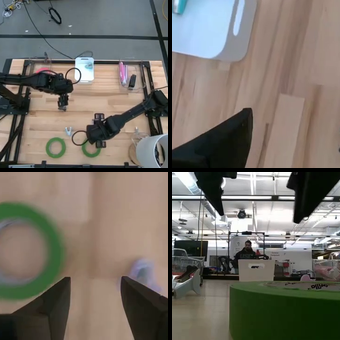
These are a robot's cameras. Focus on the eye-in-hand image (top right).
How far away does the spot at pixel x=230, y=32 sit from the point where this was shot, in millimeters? I'd estimate 268 millimeters.
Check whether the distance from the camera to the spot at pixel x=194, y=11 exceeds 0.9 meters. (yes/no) no
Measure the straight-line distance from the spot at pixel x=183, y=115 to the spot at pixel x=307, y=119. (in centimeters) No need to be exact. It comes to 23 centimeters.
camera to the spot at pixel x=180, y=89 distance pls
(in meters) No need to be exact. It's 0.39 meters away.
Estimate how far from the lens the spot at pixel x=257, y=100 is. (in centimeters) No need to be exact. Approximately 33 centimeters.
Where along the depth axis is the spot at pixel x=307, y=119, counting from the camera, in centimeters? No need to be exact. The depth is 30 centimeters.
